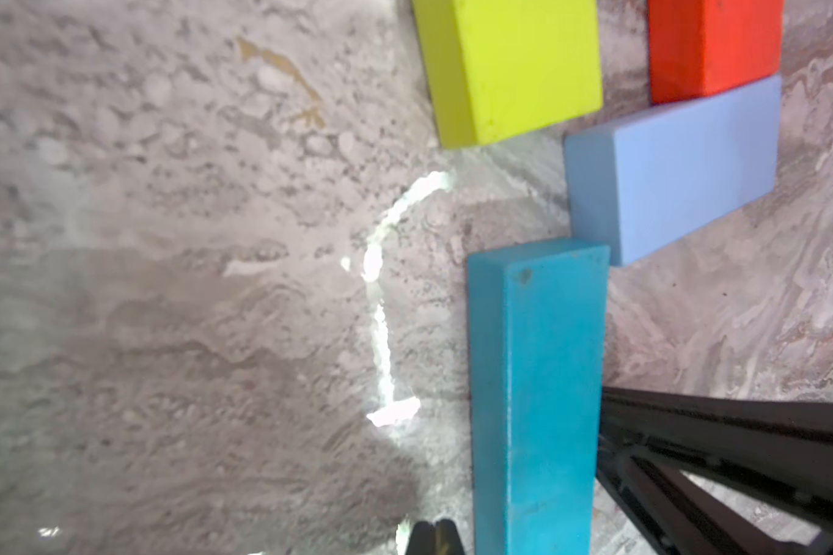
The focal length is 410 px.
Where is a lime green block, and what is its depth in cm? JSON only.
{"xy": [506, 13], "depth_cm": 6.6}
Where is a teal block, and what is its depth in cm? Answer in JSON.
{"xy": [535, 285], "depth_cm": 8.3}
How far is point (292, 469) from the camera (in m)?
0.08
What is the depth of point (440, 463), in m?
0.10
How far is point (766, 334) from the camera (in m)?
0.16
